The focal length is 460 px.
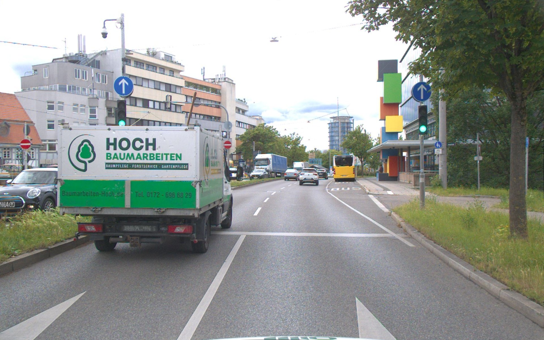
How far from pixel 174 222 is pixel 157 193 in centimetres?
44

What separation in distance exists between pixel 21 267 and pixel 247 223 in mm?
6511

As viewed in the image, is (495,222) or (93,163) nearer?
(93,163)

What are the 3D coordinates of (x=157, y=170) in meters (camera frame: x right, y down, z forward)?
(-1.61, 0.04, 6.22)

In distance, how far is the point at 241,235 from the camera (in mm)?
10400

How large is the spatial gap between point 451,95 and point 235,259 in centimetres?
583

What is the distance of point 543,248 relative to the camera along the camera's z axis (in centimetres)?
705

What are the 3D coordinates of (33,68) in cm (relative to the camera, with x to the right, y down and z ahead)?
(-4140, -1600, 7808)

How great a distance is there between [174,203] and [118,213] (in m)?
0.77

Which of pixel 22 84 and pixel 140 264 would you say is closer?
pixel 140 264

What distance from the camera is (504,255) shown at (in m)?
6.80

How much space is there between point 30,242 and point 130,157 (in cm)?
302

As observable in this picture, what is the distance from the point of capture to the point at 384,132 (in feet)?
159

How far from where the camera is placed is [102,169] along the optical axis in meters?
6.22

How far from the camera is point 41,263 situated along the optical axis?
7236 millimetres

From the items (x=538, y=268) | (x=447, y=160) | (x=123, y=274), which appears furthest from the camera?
(x=447, y=160)

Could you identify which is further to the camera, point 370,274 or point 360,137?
point 360,137

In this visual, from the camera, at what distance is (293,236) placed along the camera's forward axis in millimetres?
10398

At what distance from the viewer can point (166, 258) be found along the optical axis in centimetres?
774

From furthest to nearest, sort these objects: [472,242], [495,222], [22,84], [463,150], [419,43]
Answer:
[22,84] → [463,150] → [495,222] → [419,43] → [472,242]

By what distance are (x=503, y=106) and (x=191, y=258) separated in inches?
1065

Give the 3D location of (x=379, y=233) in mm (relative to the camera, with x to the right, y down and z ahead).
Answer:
(2441, 1489, 10794)

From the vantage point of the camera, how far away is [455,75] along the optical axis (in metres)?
8.71
